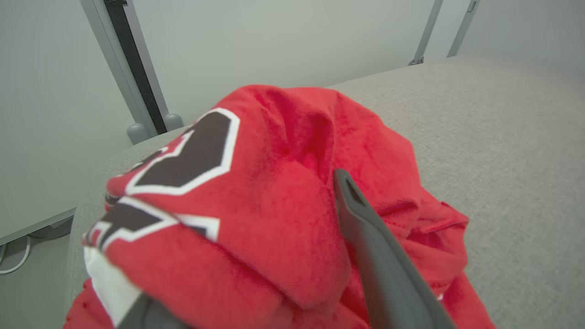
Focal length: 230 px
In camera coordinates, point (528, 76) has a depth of 439mm.
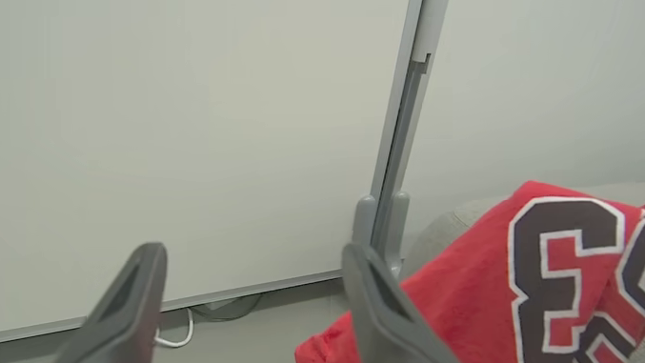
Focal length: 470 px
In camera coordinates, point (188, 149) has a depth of 679mm.
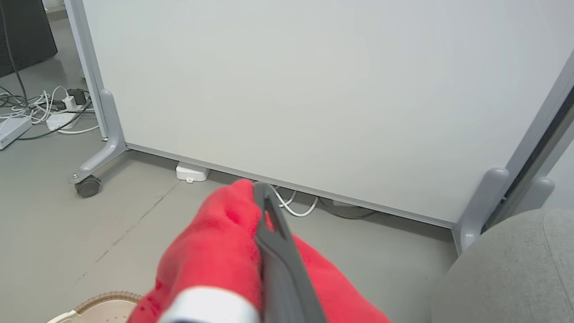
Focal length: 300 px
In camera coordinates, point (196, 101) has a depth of 719mm.
